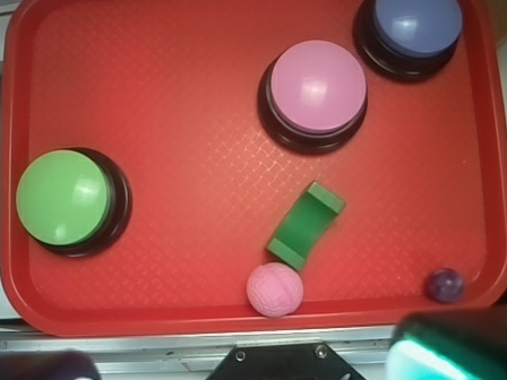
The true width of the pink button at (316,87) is 7.1 cm.
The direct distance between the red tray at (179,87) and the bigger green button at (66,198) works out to 12.8 cm.
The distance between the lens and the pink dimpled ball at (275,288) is 27.1 cm.
